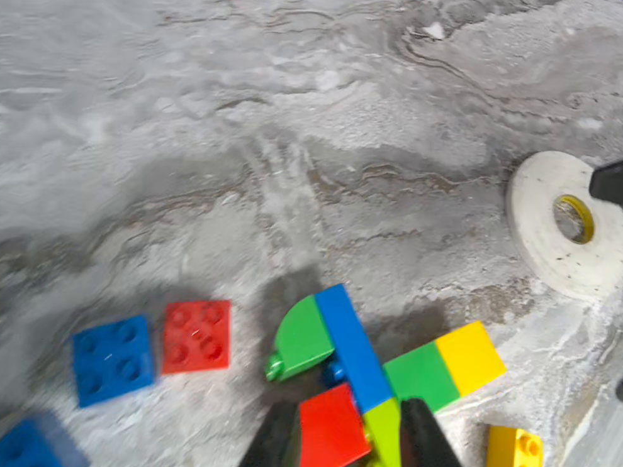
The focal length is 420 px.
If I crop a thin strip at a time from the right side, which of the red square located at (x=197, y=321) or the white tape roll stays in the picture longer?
the red square
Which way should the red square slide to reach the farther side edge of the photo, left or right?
right
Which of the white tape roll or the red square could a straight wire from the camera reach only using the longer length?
the white tape roll
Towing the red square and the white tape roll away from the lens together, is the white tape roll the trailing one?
no
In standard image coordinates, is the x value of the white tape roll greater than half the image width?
yes
